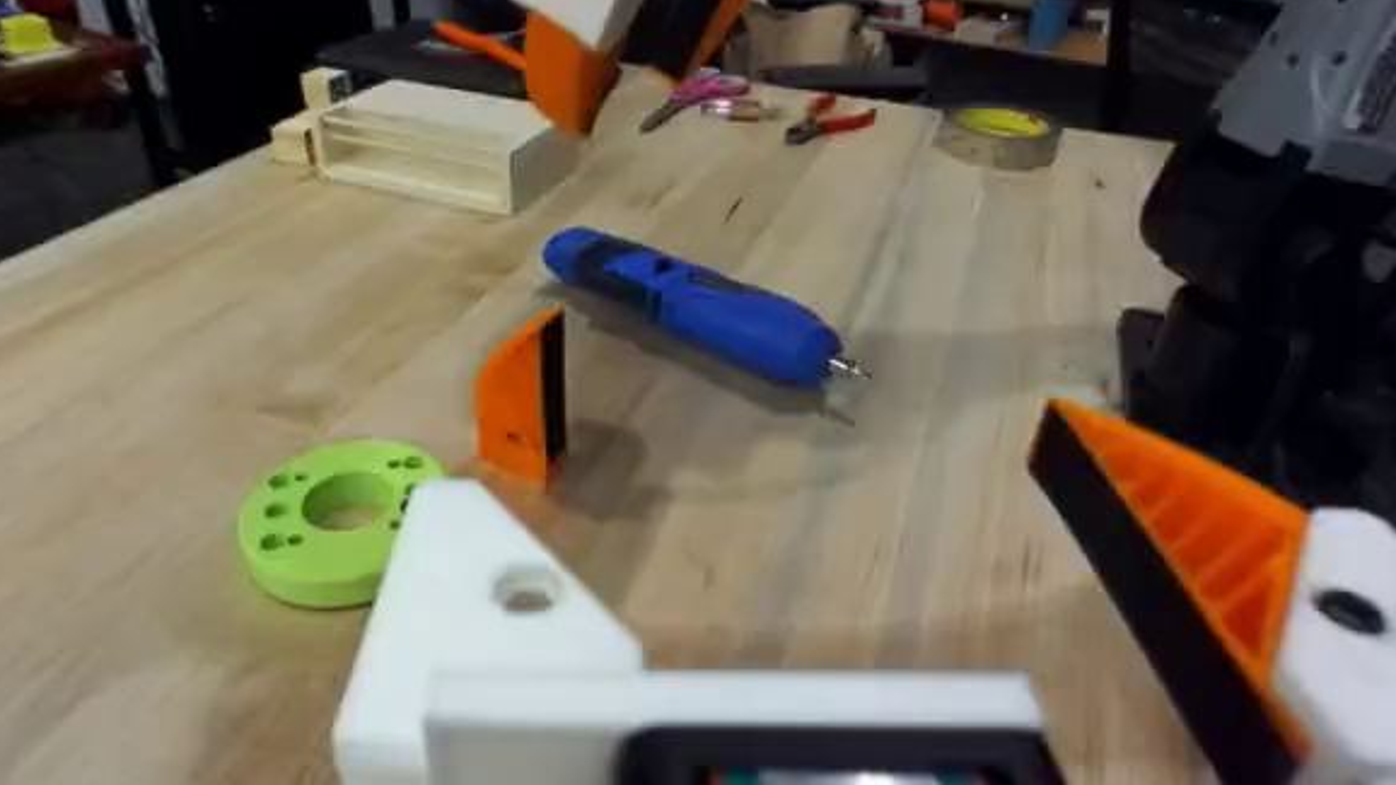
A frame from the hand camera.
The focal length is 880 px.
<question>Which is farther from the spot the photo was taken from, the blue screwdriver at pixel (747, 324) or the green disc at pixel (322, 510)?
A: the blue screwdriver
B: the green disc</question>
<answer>A</answer>
